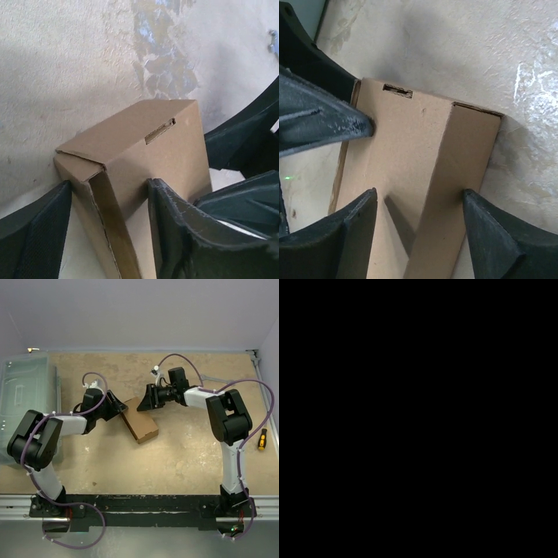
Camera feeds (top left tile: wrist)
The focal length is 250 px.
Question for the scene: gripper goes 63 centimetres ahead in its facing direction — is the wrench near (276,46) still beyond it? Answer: no
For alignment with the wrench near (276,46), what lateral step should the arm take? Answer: 0.268 metres to the right
